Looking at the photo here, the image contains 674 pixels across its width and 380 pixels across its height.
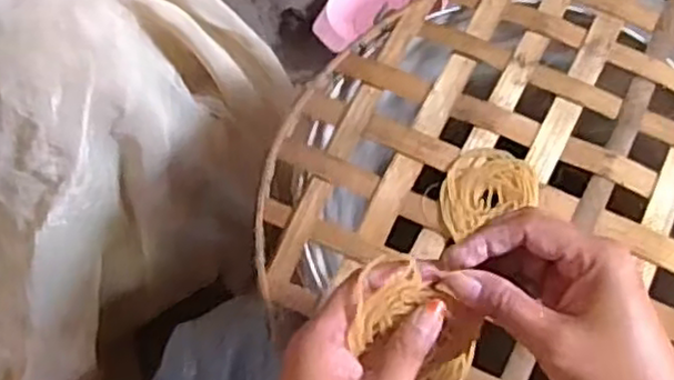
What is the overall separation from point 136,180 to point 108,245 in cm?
7.7

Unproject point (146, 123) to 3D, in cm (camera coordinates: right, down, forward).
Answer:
(-15.1, -5.4, 63.5)

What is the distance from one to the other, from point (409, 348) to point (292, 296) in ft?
0.530

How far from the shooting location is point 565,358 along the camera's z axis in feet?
1.089

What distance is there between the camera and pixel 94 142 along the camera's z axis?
2.074 ft

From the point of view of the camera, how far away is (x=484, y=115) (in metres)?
0.519

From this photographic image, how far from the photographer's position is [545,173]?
498 mm

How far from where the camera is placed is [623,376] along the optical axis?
0.326 meters

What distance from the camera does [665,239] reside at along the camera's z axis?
0.471 m

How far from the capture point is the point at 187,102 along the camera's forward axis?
26.97 inches

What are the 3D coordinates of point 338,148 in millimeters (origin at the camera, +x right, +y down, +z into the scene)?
(3, -30, 536)

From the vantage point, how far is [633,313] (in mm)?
334

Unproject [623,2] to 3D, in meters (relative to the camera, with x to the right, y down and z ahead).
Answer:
(0.217, -0.141, 0.537)

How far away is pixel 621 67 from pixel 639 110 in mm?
39

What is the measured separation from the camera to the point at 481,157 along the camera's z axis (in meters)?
0.506

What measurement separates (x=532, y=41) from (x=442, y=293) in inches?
9.68

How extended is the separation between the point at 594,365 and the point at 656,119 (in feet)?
0.778
